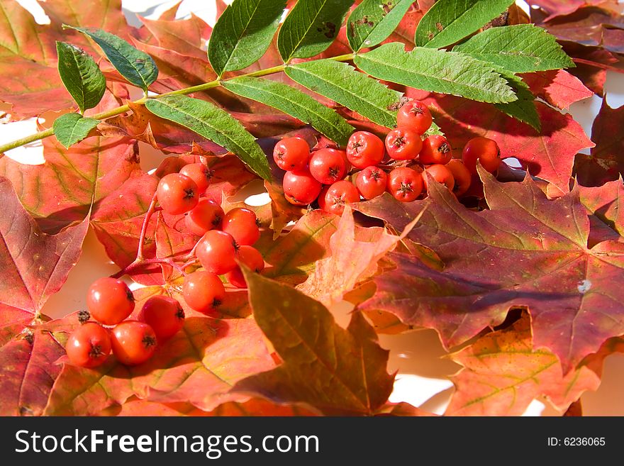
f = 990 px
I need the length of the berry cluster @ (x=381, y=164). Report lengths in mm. Around 50 millimeters.
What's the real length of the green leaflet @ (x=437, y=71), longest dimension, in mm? Around 38 millimeters.
